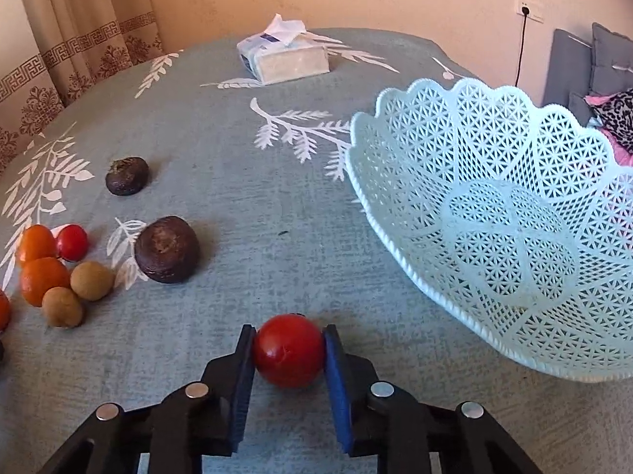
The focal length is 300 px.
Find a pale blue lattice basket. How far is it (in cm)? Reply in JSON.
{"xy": [509, 212], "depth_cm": 15.2}
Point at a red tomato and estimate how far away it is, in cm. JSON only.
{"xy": [288, 350], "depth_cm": 10.2}
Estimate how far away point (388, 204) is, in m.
0.135
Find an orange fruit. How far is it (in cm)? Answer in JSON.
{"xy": [45, 273], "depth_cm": 14.7}
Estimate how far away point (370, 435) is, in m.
0.063
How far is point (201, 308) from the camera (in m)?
0.149
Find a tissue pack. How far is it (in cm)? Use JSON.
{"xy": [272, 59], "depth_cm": 29.5}
